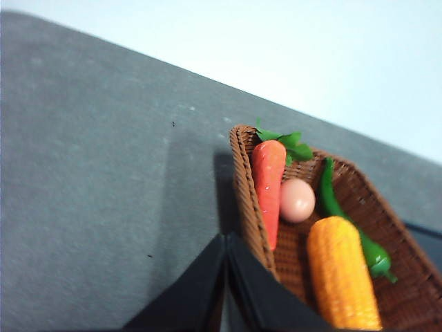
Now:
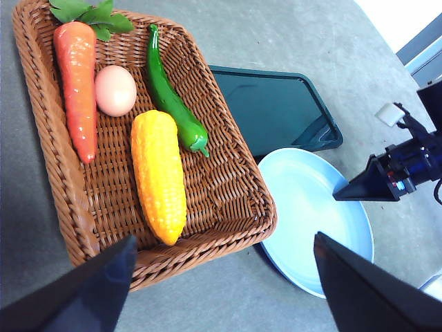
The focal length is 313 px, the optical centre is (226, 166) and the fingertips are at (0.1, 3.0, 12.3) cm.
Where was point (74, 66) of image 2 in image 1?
[269, 170]
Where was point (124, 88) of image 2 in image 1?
[305, 197]
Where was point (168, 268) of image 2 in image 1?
out of view
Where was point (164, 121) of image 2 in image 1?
[348, 227]
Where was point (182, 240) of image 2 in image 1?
out of view
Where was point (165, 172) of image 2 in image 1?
[355, 275]
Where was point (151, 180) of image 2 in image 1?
[340, 280]
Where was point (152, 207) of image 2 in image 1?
[340, 312]
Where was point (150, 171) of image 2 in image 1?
[338, 271]
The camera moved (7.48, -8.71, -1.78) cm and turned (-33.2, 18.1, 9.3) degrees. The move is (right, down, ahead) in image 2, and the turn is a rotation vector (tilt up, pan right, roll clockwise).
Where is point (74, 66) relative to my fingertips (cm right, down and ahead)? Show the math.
In image 1: (269, 170)
Lens distortion: small
Without the rotation = (269, 170) rotated by (33.2, -18.1, -9.3) degrees = (148, -35)
Parallax in y = -35 − 66 = -101 px
Pixels from centre = -35 − 166 = -201 px
Depth = (focal length × move down − pixels from centre × move ahead) / parallax = (313 × (-8.71) − (-201) × (-1.78)) / (-101) = (-2726.23 − 357.78) / (-101) = -3084.01 / (-101) = 30.5 cm
Right of the camera ≈ -14.7 cm
Down from the camera ≈ -9.7 cm
Offset = (right, down, depth) − fingertips = (-14.7, -9.7, 30.5) − (0.1, 3.0, 12.3) = (-14.8, -12.7, 18.2) cm
Between the fingers? no
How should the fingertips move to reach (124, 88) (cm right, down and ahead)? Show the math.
In image 1: (305, 197)
Lens distortion: small
Without the rotation = (305, 197) rotated by (33.2, -18.1, -9.3) degrees = (194, -3)
Parallax in y = -3 − 88 = -91 px
Pixels from centre = -3 − 166 = -169 px
Depth = (focal length × move down − pixels from centre × move ahead) / parallax = (313 × (-8.71) − (-169) × (-1.78)) / (-91) = (-2726.23 − 300.82) / (-91) = -3027.05 / (-91) = 33.3 cm
Right of the camera = (x − centre x) × depth / focal length = (124 − 226) × 33.3 / 313 = -10.9 cm
Down from the camera = (y − centre y) × depth / focal length = (88 − 166) × 33.3 / 313 = -8.3 cm
Offset = (right, down, depth) − fingertips = (-10.9, -8.3, 33.3) − (0.1, 3.0, 12.3) = (-11.0, -11.3, 21.0) cm
Between the fingers? no
